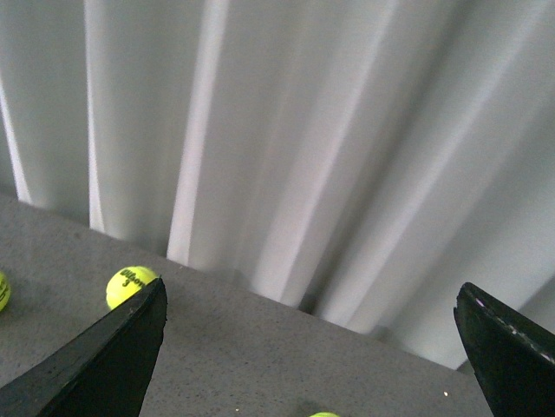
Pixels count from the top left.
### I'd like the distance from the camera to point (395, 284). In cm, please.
approximately 51.6 cm

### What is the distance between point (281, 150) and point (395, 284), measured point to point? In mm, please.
approximately 260 mm

